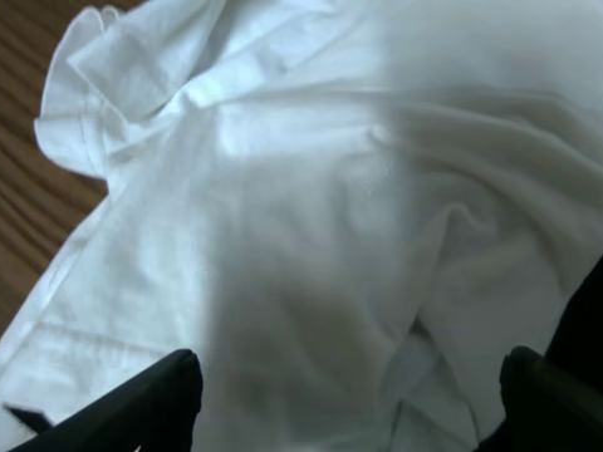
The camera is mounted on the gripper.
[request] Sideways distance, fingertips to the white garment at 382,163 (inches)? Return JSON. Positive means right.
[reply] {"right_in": 0.4}
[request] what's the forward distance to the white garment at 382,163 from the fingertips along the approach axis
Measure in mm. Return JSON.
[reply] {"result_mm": 72}
